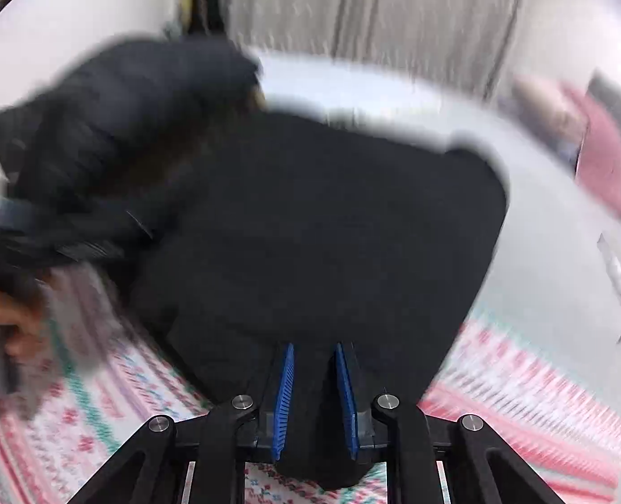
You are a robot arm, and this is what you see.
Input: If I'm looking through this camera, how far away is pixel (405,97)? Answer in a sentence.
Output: It's about 31.8 in away.
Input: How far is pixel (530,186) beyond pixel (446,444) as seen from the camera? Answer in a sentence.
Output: My estimate is 19.9 in.
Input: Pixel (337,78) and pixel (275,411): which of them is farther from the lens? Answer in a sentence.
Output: Pixel (337,78) sits farther back.
